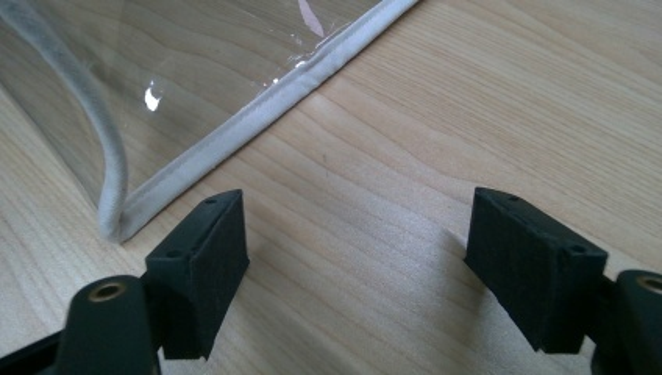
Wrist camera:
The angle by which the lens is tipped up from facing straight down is 30°.
